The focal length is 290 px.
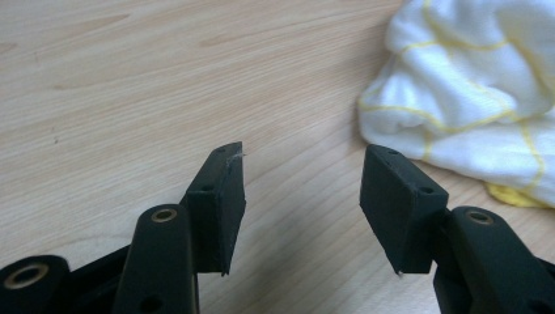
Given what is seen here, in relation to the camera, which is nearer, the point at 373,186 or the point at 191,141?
the point at 373,186

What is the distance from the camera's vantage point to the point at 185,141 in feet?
0.501

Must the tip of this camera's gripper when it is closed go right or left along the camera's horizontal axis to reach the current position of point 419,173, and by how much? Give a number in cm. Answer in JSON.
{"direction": "right", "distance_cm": 3.1}

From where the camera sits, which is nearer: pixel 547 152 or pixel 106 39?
pixel 547 152

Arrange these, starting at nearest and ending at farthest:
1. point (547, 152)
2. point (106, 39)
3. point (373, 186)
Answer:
point (373, 186), point (547, 152), point (106, 39)

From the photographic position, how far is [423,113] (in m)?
0.129

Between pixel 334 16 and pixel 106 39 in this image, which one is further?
pixel 334 16

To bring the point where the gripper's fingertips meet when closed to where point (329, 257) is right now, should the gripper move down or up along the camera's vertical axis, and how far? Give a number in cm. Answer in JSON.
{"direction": "down", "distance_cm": 4.2}

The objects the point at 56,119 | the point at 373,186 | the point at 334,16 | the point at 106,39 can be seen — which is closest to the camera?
the point at 373,186

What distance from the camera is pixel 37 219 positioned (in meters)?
0.129

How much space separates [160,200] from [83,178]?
0.042m

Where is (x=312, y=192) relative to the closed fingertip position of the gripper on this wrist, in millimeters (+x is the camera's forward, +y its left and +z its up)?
(29, -7, -16)

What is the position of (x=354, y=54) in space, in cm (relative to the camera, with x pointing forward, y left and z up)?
(19.2, -5.2, 7.0)

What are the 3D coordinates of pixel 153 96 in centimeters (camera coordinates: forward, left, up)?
(16.8, 7.3, 3.6)

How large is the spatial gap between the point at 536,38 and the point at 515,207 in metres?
0.079

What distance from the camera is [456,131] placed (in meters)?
0.130

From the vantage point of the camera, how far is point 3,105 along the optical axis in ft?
0.526

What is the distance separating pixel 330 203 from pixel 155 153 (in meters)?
0.094

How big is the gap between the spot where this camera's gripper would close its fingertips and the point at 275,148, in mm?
43

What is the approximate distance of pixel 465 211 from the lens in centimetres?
7.0

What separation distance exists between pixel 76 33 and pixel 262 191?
173 millimetres

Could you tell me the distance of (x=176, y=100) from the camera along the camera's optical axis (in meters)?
0.167

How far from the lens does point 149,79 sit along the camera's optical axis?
0.571 ft

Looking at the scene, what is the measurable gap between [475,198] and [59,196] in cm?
20.4

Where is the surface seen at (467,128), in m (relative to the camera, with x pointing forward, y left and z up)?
(0.129, -0.087, 0.013)

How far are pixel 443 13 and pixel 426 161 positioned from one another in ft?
0.230

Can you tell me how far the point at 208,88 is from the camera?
0.172 meters
